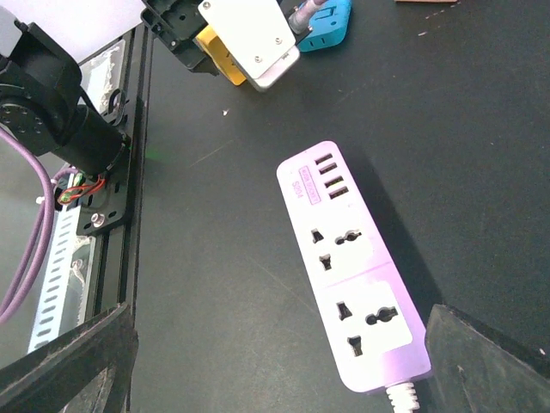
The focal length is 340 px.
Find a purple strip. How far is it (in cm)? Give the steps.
Pixel: (348, 268)
Edge pixels: (313, 295), (396, 267)
Size in pixels = √((396 - 313)² + (295 - 267)²) = 88 px
Real size ≈ 4.9 cm
Depth = focal length · real size / size in pixels = 340 · 4.9 / 88 = 18.9 cm
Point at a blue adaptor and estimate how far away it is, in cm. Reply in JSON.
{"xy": [335, 21], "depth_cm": 32.6}
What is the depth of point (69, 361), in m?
0.071
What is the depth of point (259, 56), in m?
0.239
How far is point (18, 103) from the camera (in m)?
0.278
